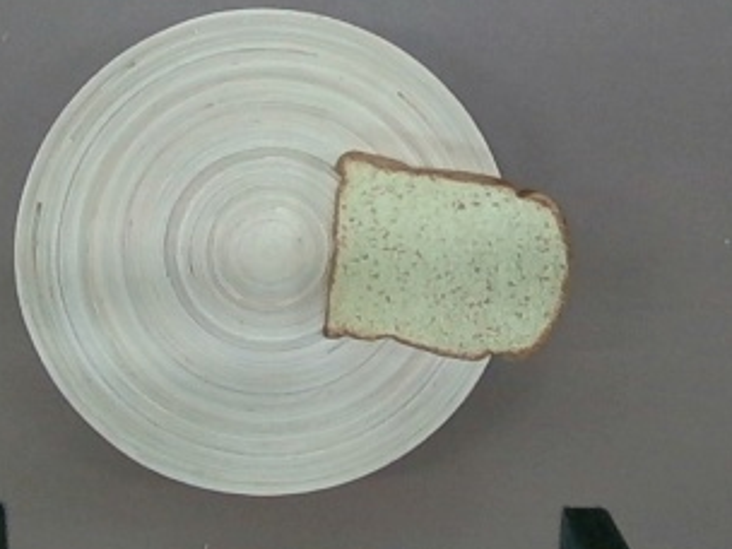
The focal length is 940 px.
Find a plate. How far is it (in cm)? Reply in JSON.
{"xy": [176, 215], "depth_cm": 57.9}
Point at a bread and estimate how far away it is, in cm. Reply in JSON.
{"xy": [449, 263], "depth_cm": 55.0}
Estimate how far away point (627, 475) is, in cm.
62.4
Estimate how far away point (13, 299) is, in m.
0.60
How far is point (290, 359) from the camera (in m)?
0.59
